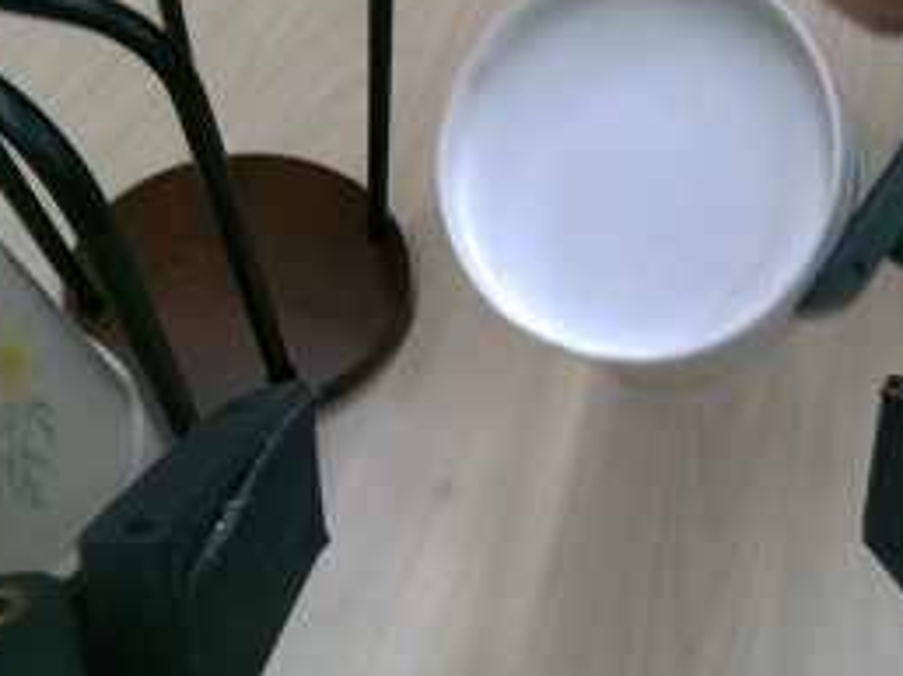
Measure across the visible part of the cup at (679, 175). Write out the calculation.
Physical size ≈ 5.4 cm
Edges: (473, 57), (825, 260)
Size in pixels = √((825 - 473)² + (260 - 57)²) = 406 px
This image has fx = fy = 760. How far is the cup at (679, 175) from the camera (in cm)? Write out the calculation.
Depth = focal length · physical size / size in pixels = 760 · 5.4 / 406 = 10.1 cm
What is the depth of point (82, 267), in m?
0.220
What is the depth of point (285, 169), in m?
0.271
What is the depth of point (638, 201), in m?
0.101
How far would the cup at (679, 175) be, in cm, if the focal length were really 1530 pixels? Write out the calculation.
Depth = focal length · physical size / size in pixels = 1530 · 5.4 / 406 = 20.3 cm
